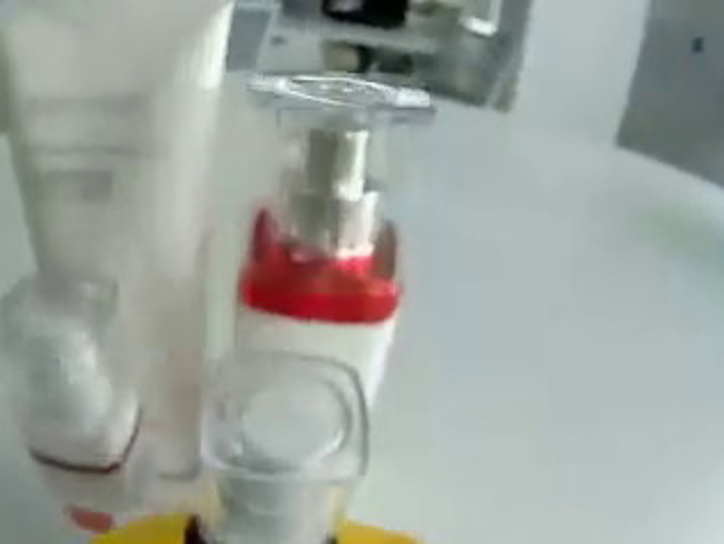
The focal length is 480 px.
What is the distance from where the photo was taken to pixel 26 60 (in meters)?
0.082

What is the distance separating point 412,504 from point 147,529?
0.140 metres

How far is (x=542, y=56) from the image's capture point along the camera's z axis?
238.5 cm

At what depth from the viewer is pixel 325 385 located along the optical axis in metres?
0.082

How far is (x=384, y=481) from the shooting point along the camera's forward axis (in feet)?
0.666

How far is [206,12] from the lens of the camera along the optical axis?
0.280ft

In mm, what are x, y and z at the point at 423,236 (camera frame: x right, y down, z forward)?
(53, -30, 410)

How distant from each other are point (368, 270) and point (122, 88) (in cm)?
6.7

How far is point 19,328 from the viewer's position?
87 millimetres

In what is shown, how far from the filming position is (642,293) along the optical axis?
403mm

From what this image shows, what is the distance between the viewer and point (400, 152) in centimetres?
60.2

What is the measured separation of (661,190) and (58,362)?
3.049 feet

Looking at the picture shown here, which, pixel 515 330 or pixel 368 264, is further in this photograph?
pixel 515 330

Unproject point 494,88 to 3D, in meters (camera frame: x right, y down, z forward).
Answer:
(0.579, -0.763, 1.891)

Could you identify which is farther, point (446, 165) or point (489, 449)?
point (446, 165)

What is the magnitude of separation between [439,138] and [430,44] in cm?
218.8

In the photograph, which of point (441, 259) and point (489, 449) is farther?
point (441, 259)
